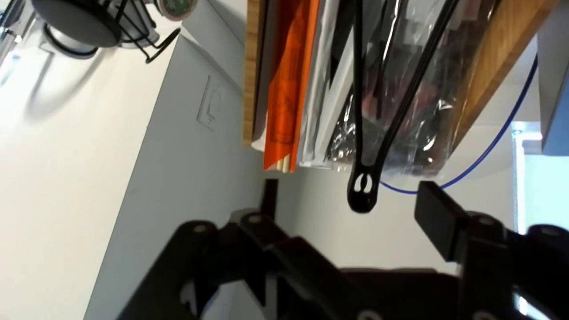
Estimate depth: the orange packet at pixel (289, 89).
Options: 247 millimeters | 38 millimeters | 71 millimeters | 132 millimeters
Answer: 247 millimeters
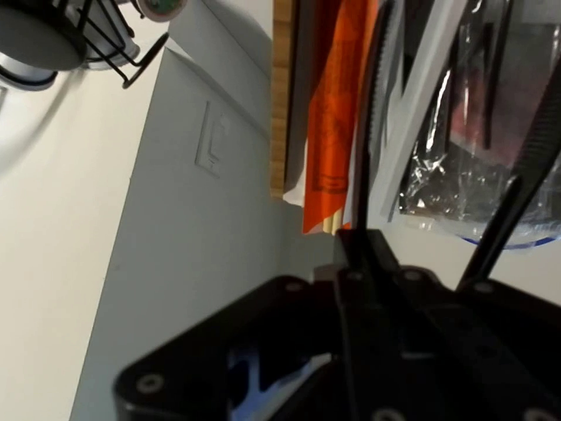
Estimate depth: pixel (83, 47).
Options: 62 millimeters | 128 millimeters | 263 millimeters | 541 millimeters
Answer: 263 millimeters
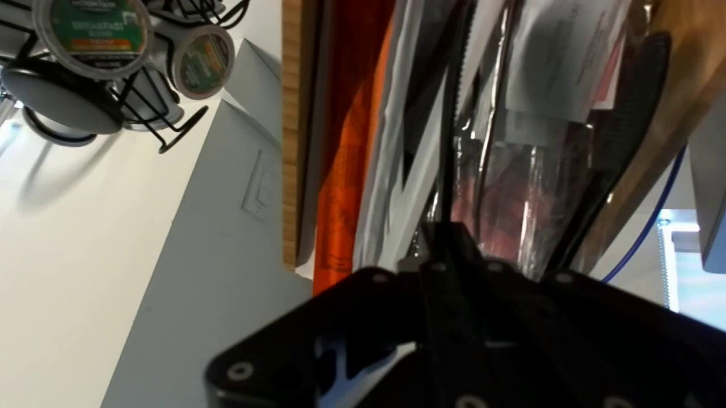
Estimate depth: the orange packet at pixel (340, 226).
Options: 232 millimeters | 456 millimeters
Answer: 232 millimeters
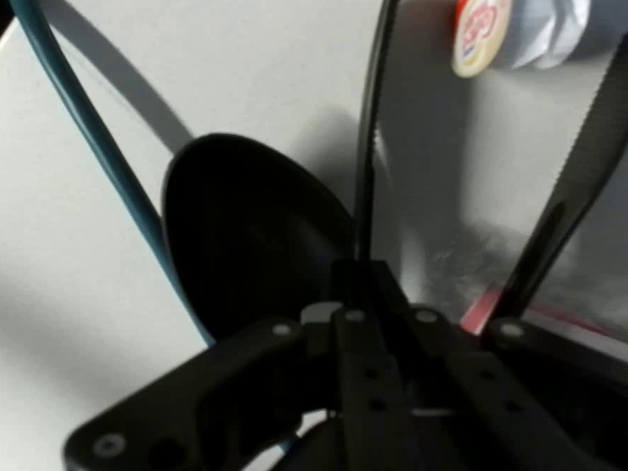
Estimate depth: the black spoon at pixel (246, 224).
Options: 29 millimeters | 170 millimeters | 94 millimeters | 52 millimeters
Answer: 170 millimeters
